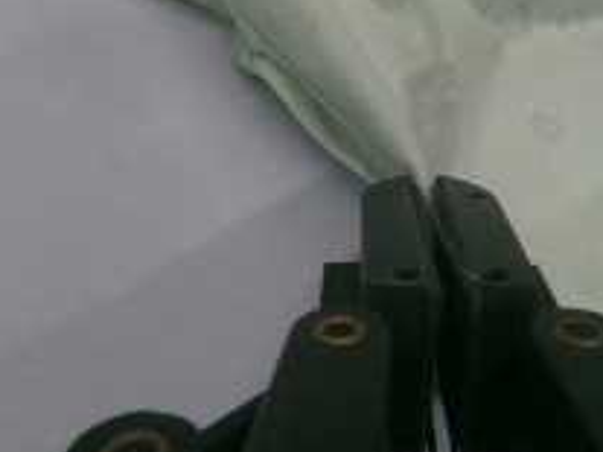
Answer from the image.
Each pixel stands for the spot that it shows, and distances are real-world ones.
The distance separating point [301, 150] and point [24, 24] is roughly 6 cm.
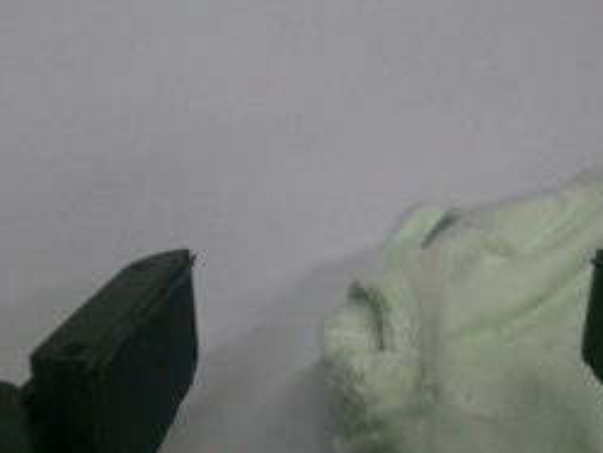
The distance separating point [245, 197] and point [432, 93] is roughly 9 cm.
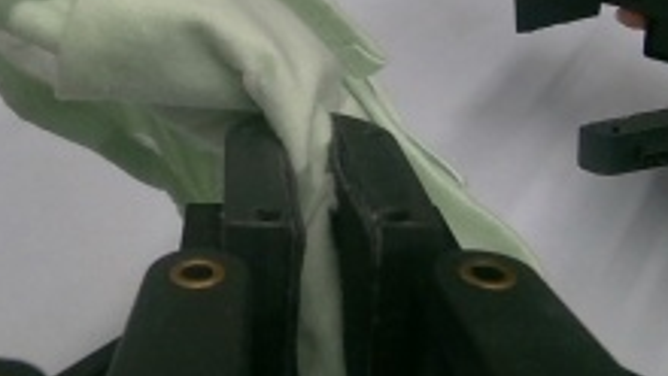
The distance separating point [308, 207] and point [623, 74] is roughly 37 cm.
